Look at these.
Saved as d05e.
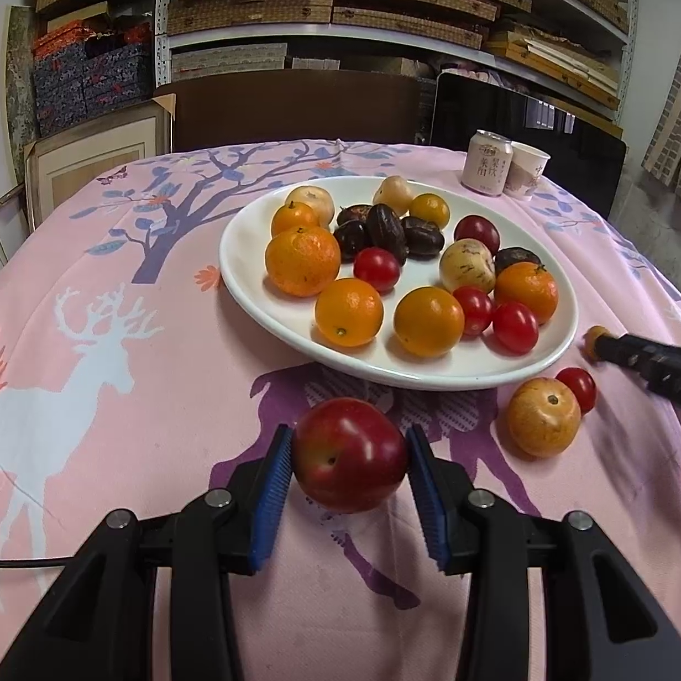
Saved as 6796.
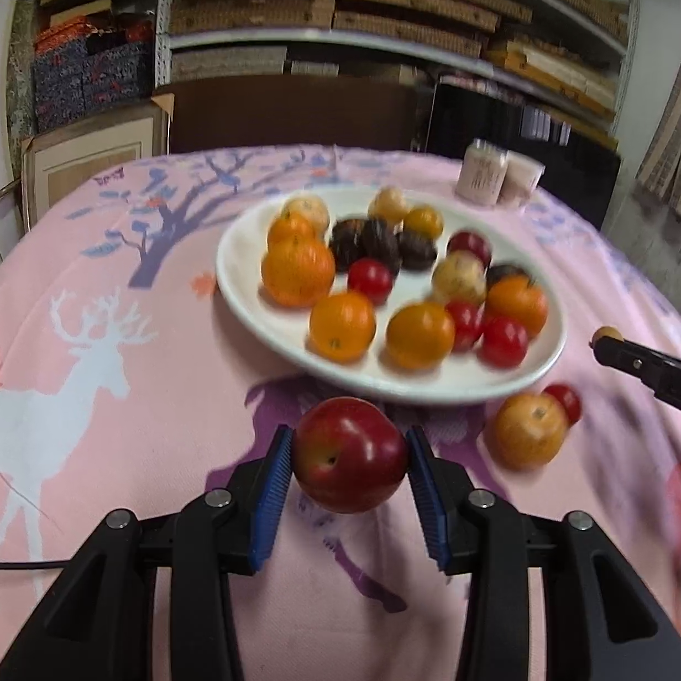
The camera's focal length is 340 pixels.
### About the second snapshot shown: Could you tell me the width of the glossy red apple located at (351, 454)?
That'd be about 4.0 centimeters.

